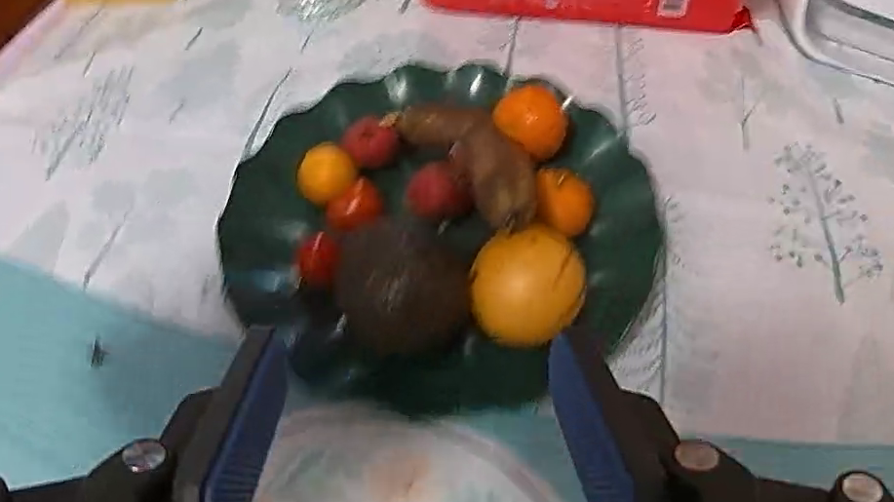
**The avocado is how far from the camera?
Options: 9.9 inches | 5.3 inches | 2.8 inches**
9.9 inches

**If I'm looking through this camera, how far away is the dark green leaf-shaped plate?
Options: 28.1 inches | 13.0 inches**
13.0 inches

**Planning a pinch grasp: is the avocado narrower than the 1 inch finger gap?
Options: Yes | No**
No

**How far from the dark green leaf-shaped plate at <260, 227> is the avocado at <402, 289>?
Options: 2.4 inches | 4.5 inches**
4.5 inches

